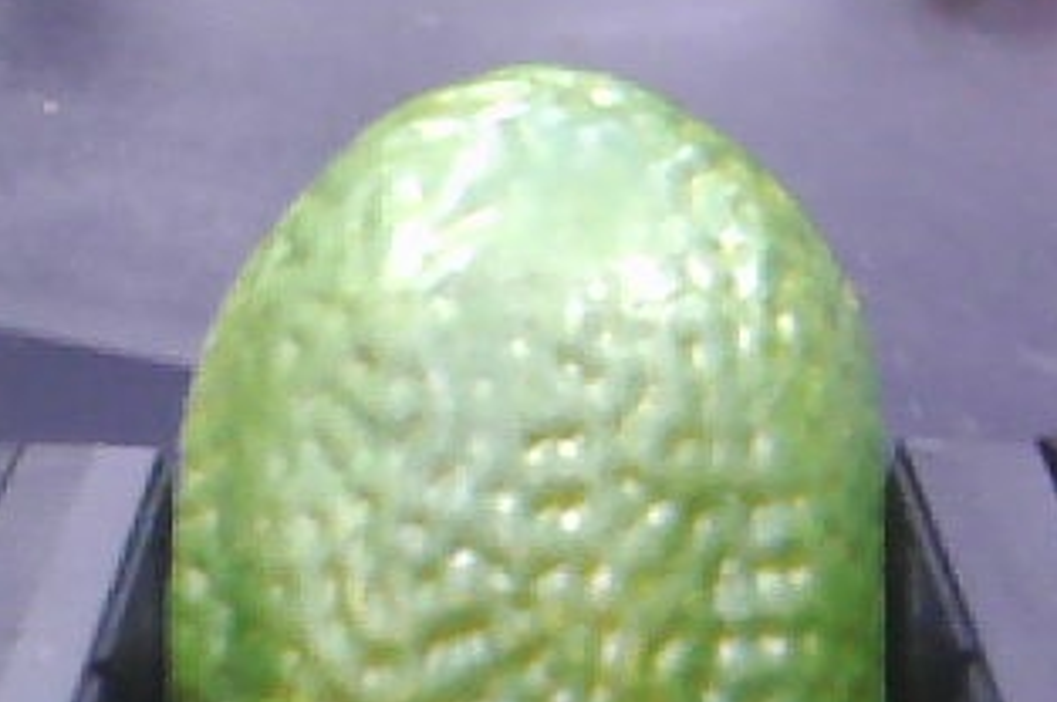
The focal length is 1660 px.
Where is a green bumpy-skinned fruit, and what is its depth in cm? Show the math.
Position in the image: (525, 548)
Endpoints: (177, 523), (879, 523)
Apparent size = 879 − 177 = 702 px
Physical size ≈ 4.7 cm
Depth = focal length × physical size ÷ apparent size = 1660 × 4.7 ÷ 702 = 11.1 cm
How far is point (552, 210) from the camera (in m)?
0.12
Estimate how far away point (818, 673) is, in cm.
10.3
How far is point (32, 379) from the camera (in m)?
0.63
